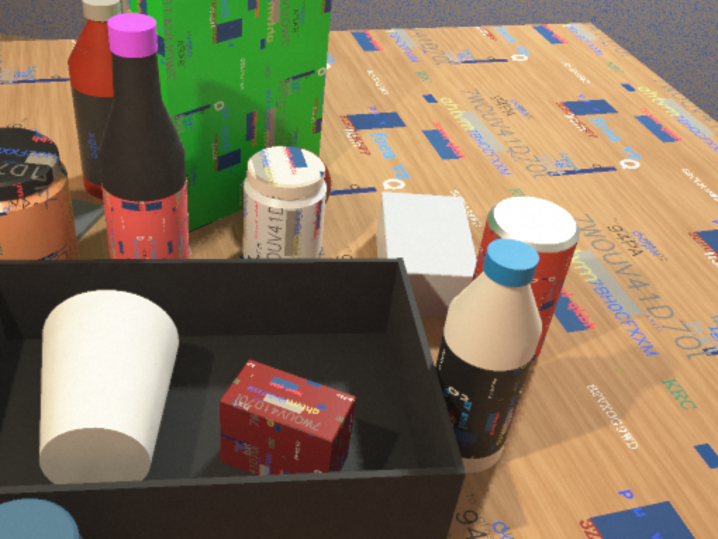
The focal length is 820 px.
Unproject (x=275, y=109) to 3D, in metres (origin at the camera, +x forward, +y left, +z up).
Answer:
(0.739, 0.075, 0.144)

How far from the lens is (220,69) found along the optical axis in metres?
0.669

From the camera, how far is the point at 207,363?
23.90 inches

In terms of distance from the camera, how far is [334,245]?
74.5cm

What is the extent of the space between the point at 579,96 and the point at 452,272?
49.4cm

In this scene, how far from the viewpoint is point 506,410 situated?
52.3 centimetres

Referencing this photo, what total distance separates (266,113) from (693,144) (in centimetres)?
53.1

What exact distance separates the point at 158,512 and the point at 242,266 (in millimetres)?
203

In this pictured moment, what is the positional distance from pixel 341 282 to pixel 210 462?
0.545 feet

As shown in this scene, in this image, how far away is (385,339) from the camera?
648mm

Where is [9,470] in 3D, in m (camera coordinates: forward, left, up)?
(0.514, 0.224, -0.129)

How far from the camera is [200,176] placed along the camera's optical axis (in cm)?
71.3

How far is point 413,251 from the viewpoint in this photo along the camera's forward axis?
2.203 ft

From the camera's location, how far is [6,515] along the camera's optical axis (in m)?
0.385

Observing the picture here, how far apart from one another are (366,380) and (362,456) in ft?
0.238

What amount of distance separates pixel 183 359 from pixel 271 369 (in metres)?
0.111

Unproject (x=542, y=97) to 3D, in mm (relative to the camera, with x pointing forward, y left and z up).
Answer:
(1034, -229, 214)

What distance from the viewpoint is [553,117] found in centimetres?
99.4
